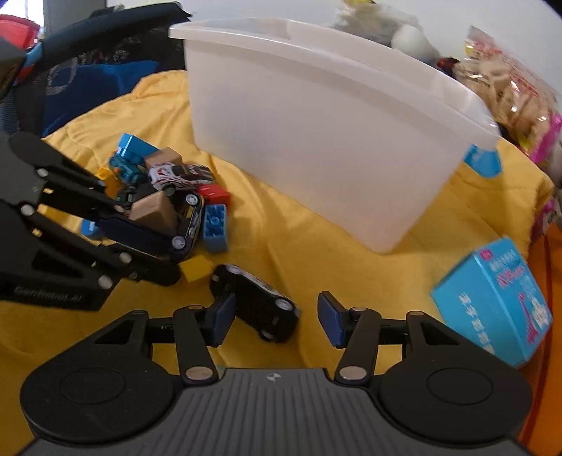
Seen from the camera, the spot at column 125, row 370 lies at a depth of 5.1 centimetres.
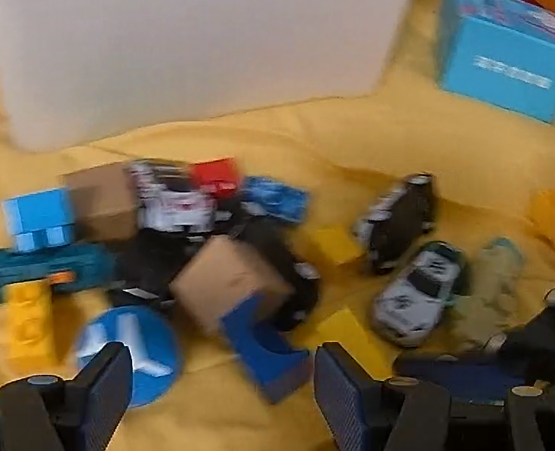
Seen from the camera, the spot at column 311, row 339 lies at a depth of 22.5 centimetres.
